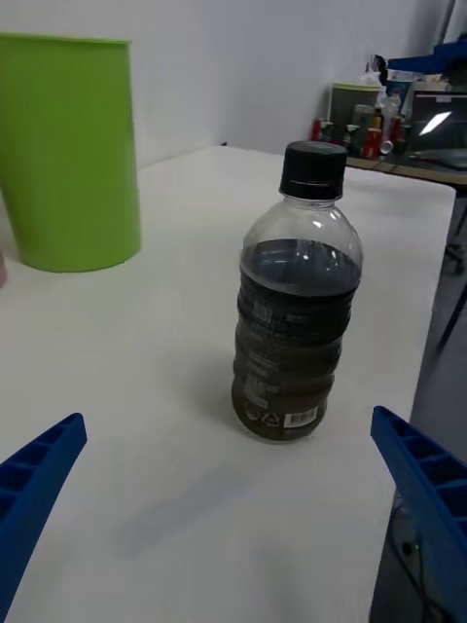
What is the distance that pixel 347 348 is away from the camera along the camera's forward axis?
1.124 ft

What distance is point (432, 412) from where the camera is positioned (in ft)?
4.435

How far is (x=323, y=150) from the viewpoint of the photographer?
17.8 centimetres

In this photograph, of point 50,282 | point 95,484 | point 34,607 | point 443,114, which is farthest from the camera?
point 443,114

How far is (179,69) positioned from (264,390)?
2.652 ft

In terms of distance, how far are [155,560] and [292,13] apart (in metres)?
1.379

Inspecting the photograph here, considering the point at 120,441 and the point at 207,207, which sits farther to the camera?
the point at 207,207

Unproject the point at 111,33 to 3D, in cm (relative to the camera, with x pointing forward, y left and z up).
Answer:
(63.5, 20.2, 47.0)

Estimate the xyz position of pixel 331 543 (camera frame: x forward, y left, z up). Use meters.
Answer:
(0.205, -0.054, -0.124)

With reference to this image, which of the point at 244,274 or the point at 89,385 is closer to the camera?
the point at 244,274

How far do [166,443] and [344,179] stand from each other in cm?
73.9

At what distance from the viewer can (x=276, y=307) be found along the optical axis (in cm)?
20.2

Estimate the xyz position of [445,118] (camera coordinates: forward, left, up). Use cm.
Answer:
(169.1, -95.2, 87.2)

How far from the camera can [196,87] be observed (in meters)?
0.862

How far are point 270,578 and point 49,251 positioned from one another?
372 millimetres

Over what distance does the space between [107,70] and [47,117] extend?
0.071 m

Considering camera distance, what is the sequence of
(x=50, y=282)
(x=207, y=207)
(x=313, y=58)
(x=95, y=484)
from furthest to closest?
1. (x=313, y=58)
2. (x=207, y=207)
3. (x=50, y=282)
4. (x=95, y=484)

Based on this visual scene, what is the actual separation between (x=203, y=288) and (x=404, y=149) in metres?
1.689

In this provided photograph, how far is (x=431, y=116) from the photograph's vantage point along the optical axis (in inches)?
66.10

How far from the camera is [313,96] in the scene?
145.0 centimetres

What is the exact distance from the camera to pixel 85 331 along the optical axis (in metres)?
0.348

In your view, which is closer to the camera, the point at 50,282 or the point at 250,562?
the point at 250,562

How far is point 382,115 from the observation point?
1.571m
